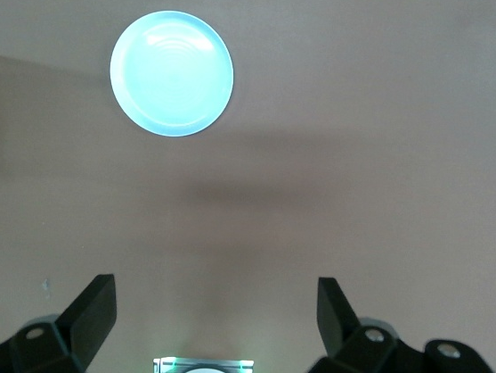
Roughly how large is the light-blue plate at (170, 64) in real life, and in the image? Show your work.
Physical size ~ 18.7 cm
Edge pixels: (171, 11), (171, 136)
Size in pixels = 136 - 11 = 125 px
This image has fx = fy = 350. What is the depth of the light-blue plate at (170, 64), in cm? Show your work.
Depth = focal length * physical size / size in pixels = 350 * 18.7 / 125 = 52.4 cm
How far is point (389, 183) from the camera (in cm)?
59.1
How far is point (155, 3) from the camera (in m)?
0.51
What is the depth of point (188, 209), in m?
0.60
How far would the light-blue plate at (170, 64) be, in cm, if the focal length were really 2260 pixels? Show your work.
Depth = focal length * physical size / size in pixels = 2260 * 18.7 / 125 = 338.1 cm
